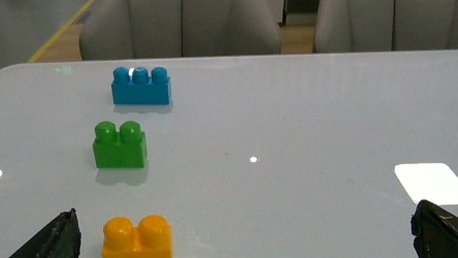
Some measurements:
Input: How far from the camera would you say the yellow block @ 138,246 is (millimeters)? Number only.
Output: 375
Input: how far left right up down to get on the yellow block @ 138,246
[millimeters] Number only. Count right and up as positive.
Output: -62, -219
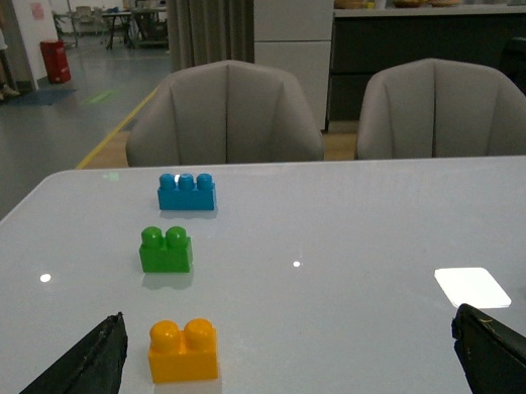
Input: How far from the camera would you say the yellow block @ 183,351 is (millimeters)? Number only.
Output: 374
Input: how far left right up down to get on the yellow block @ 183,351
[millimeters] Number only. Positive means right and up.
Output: -63, -220
